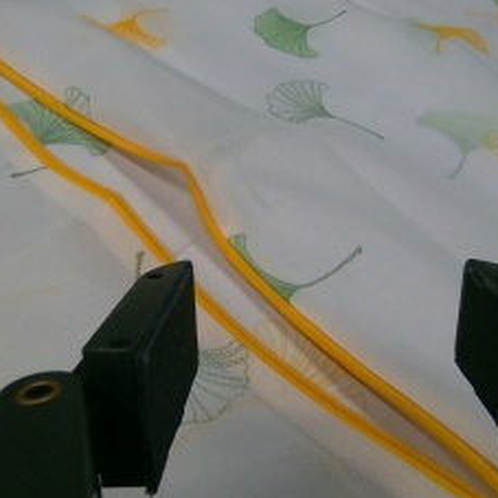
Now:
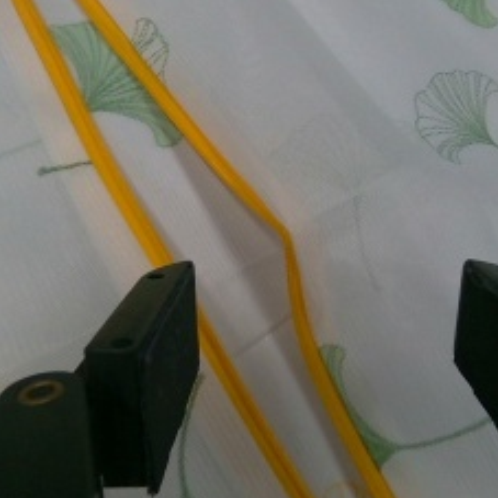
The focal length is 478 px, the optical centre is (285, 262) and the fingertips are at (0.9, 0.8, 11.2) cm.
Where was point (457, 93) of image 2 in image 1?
[298, 92]
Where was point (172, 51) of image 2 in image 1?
[92, 101]
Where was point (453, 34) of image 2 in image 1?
[288, 64]
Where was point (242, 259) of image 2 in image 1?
[166, 208]
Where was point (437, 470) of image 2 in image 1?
[332, 295]
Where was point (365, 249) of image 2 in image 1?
[251, 183]
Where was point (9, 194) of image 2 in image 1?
out of view
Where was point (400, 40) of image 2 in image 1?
[250, 71]
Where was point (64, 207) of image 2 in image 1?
[32, 194]
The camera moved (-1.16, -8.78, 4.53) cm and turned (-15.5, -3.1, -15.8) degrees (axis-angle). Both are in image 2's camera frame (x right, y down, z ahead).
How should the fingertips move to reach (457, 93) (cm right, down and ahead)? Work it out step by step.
Match in image 1: (298, 92)
Lens distortion: small
With the camera's turn undone = (298, 92) rotated by (15.5, 3.1, 15.8) degrees = (400, -57)
Shift in y = -57 - 93 = -150 px
Pixels from centre = -57 - 262 = -319 px
Depth = (focal length * move down - pixels from centre * move ahead) / shift = (478 * (-8.78) - (-319) * 4.53) / (-150) = (-4196.84 - (-1445.07)) / (-150) = -2751.77 / (-150) = 18.3 cm
Right of the camera = (x - centre x) * depth / focal length = (457 - 285) * 18.3 / 478 = 6.6 cm
Down from the camera = (y - centre y) * depth / focal length = (93 - 262) * 18.3 / 478 = -6.5 cm
From the fingertips = (right, down, depth) - fingertips = (6.6, -6.5, 18.3) - (0.9, 0.8, 11.2) = (5.7, -7.3, 7.1) cm
Would the fingertips close on that exact spot? no
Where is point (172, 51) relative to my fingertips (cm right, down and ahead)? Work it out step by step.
Match in image 1: (92, 101)
Lens distortion: small
With the camera's turn undone = (92, 101) rotated by (15.5, 3.1, 15.8) degrees = (170, -108)
Shift in y = -108 - 51 = -159 px
Pixels from centre = -108 - 262 = -370 px
Depth = (focal length * move down - pixels from centre * move ahead) / shift = (478 * (-8.78) - (-370) * 4.53) / (-159) = (-4196.84 - (-1676.1)) / (-159) = -2520.74 / (-159) = 15.9 cm
Right of the camera = (x - centre x) * depth / focal length = (172 - 285) * 15.9 / 478 = -3.8 cm
Down from the camera = (y - centre y) * depth / focal length = (51 - 262) * 15.9 / 478 = -7.0 cm
From the fingertips = (right, down, depth) - fingertips = (-3.8, -7.0, 15.9) - (0.9, 0.8, 11.2) = (-4.7, -7.8, 4.7) cm
Would the fingertips close on that exact spot? no
